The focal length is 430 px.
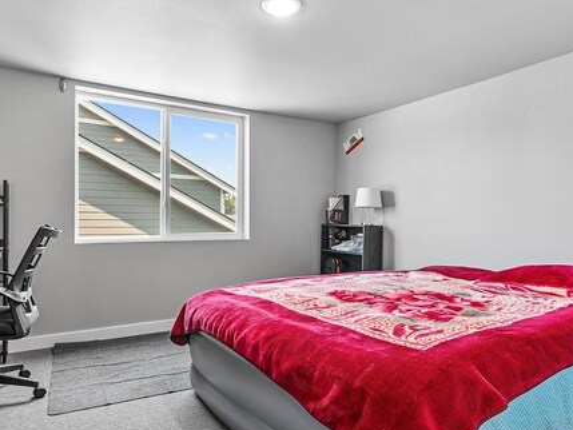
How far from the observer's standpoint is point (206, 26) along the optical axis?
2.80m

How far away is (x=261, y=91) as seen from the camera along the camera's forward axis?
4162 mm

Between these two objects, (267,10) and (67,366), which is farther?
(67,366)

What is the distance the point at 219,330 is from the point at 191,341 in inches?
19.8

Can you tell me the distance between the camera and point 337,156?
18.2ft

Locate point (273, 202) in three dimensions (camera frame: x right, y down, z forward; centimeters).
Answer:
(-16, -15, 507)

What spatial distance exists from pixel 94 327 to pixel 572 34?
14.6ft

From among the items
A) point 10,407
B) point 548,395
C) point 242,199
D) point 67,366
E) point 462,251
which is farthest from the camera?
point 242,199

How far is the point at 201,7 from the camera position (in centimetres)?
256

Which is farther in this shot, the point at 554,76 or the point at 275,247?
the point at 275,247

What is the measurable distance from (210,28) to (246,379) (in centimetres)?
220

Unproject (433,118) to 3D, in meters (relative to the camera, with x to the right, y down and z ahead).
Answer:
(1.47, -0.97, 4.33)

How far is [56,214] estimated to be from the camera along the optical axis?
375cm

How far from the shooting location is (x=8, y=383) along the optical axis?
2543 mm

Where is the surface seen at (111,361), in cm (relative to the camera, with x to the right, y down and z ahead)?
(-138, 115, 333)

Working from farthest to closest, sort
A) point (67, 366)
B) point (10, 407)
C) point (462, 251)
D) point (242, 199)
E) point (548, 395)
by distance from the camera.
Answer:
point (242, 199), point (462, 251), point (67, 366), point (10, 407), point (548, 395)

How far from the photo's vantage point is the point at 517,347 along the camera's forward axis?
1.68m

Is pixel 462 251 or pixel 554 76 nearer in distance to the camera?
pixel 554 76

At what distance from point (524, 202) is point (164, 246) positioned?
130 inches

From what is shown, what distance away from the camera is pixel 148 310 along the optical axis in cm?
423

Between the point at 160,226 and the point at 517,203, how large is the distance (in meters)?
3.34

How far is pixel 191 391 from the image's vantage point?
9.17ft

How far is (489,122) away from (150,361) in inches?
138
